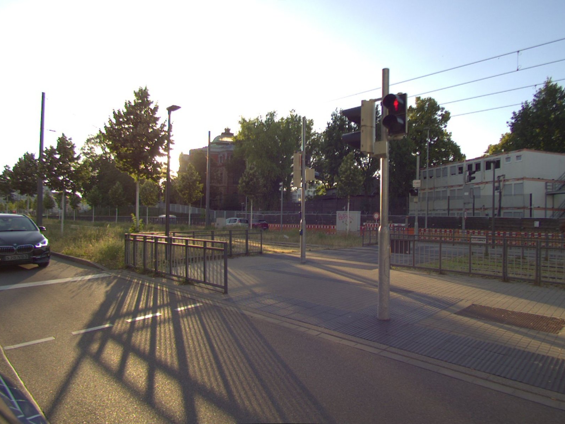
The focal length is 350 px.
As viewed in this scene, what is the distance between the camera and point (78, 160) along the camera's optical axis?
827 inches

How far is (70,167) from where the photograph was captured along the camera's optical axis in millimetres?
20507

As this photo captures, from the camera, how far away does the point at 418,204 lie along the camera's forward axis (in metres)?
48.6

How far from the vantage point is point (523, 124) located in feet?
148

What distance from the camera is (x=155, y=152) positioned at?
13.0 m

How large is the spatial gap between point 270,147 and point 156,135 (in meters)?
53.4

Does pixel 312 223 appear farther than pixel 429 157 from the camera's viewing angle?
No

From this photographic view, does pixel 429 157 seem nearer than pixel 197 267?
No

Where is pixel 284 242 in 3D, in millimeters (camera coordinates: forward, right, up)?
(21889, 99, -1874)

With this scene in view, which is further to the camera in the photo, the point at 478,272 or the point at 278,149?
the point at 278,149

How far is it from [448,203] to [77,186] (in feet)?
130

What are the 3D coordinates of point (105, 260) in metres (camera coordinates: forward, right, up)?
(11.12, -5.55, -1.50)

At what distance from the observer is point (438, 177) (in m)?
45.4

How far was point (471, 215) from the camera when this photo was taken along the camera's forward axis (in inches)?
1589

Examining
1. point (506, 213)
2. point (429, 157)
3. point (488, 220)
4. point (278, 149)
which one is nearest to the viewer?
point (488, 220)

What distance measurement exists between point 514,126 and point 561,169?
42.7 ft

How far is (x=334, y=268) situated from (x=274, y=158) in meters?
58.2

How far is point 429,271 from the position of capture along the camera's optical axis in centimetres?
926

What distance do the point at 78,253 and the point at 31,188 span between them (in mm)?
19247

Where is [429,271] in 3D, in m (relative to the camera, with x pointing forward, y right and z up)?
(9.63, 4.03, -1.57)

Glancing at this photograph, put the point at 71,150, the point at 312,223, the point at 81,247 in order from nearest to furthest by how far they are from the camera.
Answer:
the point at 81,247 → the point at 71,150 → the point at 312,223

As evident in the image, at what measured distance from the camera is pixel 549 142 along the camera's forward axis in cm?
4158

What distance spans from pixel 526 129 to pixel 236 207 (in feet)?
181
